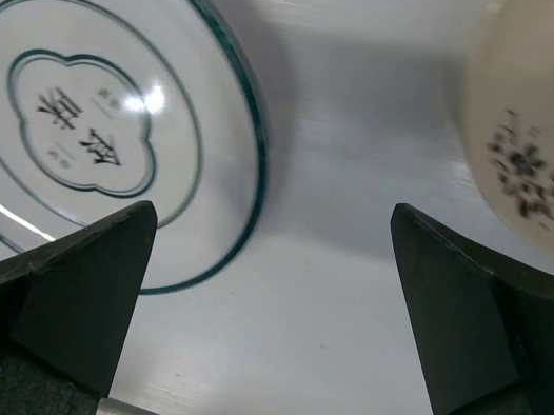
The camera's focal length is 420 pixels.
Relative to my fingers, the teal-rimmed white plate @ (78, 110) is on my left.
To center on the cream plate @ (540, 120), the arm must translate right.
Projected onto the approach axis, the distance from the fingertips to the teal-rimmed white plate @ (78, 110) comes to 5.1 cm.
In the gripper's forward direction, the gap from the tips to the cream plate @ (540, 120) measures 2.3 cm.
